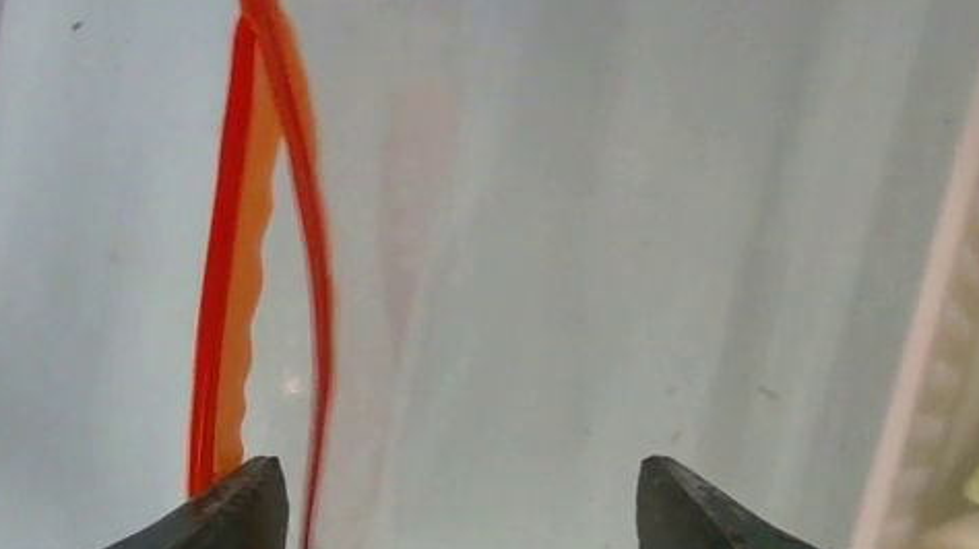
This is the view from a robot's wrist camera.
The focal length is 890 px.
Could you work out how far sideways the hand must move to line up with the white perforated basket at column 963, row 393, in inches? 5.1 inches right to line up with the white perforated basket at column 963, row 393.
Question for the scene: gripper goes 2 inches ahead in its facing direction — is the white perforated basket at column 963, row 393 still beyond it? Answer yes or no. Yes.
